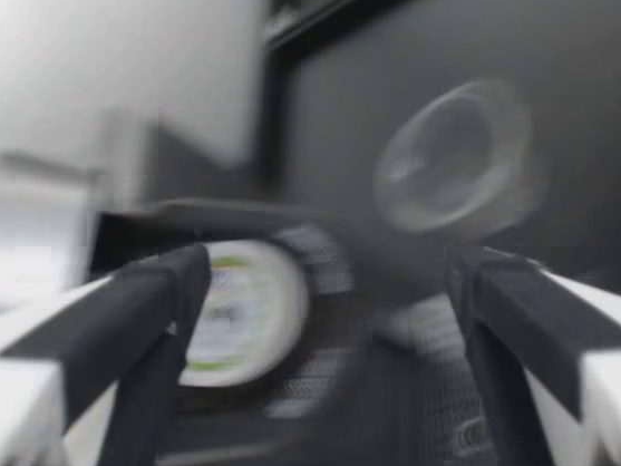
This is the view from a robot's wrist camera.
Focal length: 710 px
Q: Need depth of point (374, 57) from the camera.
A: 62.1 cm.
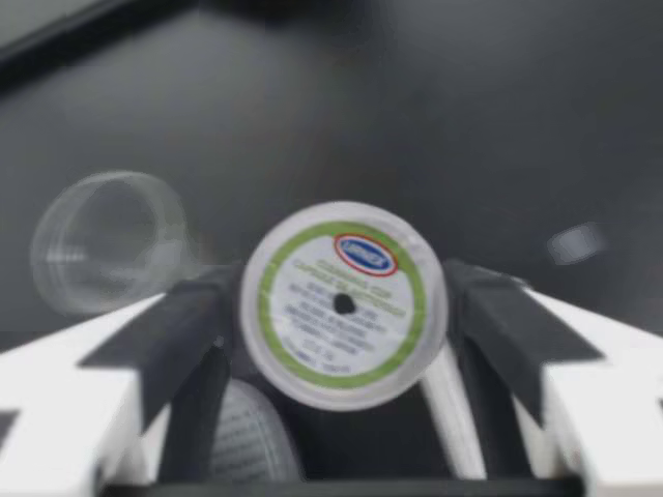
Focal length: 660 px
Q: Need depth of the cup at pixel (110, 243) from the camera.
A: 45.8 cm.
